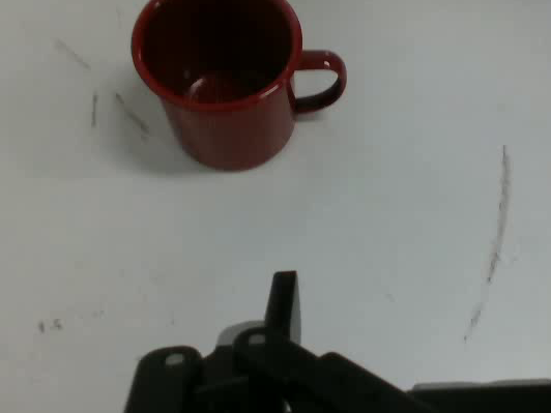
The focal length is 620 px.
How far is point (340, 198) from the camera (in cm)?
43.8
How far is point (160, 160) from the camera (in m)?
0.443
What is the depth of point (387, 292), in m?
0.414
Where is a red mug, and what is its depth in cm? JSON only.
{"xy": [219, 72], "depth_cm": 46.6}
